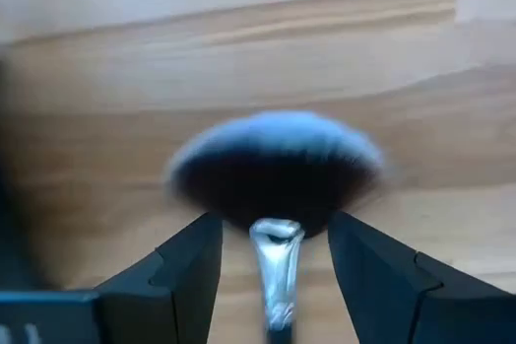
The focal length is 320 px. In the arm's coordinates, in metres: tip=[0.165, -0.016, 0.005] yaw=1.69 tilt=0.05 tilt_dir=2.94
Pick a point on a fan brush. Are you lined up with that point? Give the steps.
Fan brush: pixel (275, 183)
Spot straight below the gripper: (278, 216)
Offset right in the picture ≈ -0.002 m
Offset up in the picture ≈ 0.012 m
Picture right, in the arm's axes = (cos(yaw), sin(yaw)) = (cos(1.69), sin(1.69)) = (-0.119, 0.993)
Picture up, in the arm's axes = (-sin(yaw), cos(yaw)) = (-0.993, -0.119)
Move = offset right × picture right + offset up × picture up = -0.002 × (-0.119, 0.993) + 0.012 × (-0.993, -0.119) = (-0.012, -0.003) m
New position = tip + move = (0.165, -0.016) + (-0.012, -0.003) = (0.153, -0.019) m
Distance to move = √((-0.012)² + (-0.003)²) = 0.012 m
Lined up (within 0.02 m)? 0.012 < 0.02, so yes
